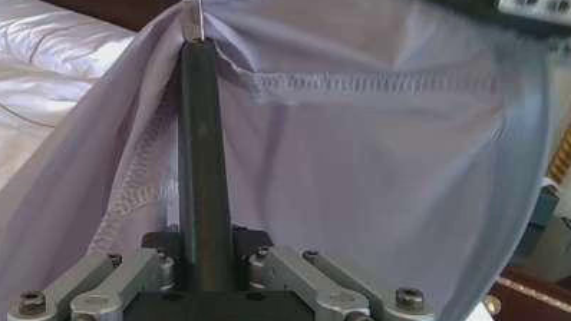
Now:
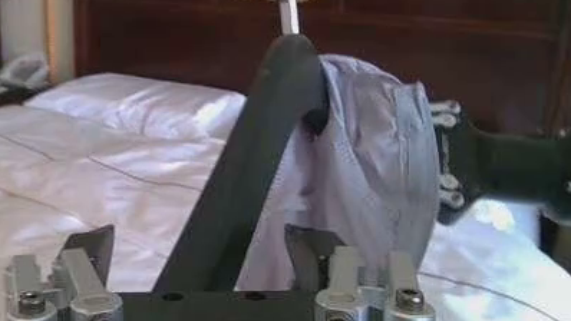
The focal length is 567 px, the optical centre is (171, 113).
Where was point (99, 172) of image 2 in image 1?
out of view
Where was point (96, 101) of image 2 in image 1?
out of view
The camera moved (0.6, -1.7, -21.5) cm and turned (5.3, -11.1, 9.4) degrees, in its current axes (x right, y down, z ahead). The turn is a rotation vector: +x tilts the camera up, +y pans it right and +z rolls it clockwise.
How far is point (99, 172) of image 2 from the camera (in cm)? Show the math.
In image 1: out of view, so can't triangulate
Estimated depth ≈ 135.8 cm
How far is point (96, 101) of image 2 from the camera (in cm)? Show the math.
In image 1: out of view, so can't triangulate
Estimated depth ≈ 208.8 cm
